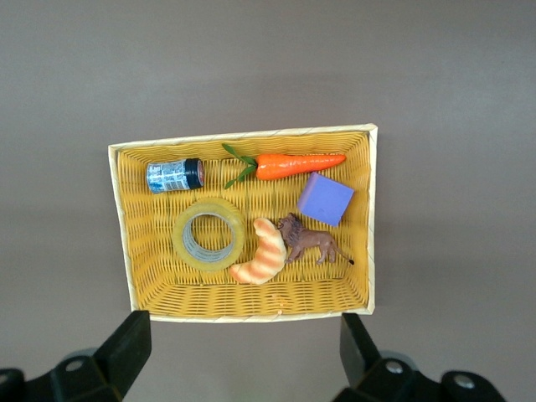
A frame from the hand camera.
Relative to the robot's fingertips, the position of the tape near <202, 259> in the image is higher.
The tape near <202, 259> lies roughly 367 millimetres from the fingertips.
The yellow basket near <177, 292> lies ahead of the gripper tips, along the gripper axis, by 377 millimetres.
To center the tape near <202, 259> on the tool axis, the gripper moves 94 millimetres to the left and 71 millimetres down.
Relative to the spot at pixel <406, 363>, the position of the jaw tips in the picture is higher.
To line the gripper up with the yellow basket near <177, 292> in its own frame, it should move 143 millimetres to the left and 139 millimetres down.
